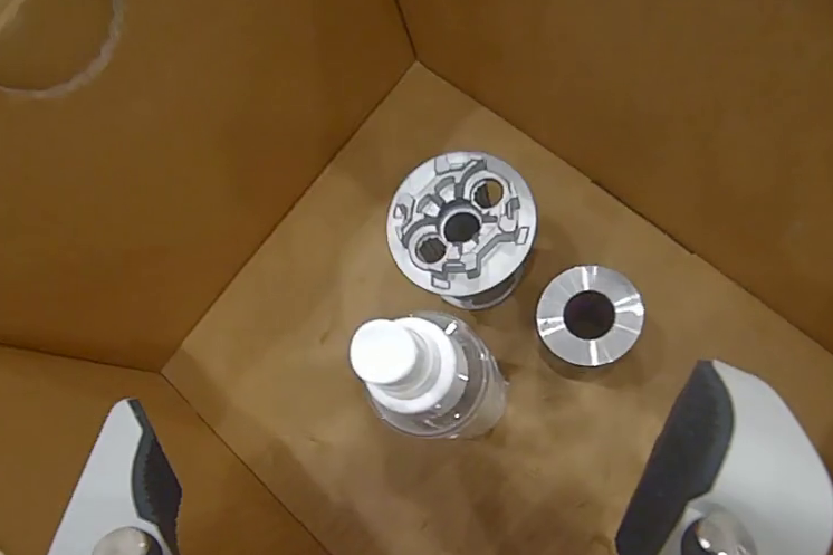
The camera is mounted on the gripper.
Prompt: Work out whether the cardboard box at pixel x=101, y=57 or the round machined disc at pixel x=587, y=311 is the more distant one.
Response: round machined disc

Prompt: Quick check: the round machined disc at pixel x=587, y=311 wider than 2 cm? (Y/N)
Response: Y

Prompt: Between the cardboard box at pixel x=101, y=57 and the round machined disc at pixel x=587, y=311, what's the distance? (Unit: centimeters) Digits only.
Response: 19.4

